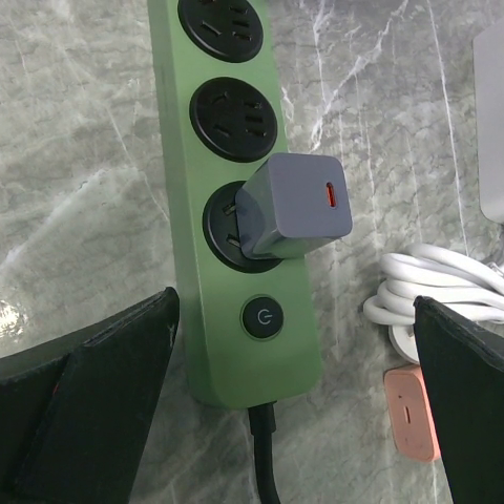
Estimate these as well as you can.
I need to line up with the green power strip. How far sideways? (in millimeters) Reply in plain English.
Roughly 20 mm to the left for the green power strip.
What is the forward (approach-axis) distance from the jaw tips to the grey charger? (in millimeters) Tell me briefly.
Looks like 13 mm.
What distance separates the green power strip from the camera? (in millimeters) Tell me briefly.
143 mm, roughly.
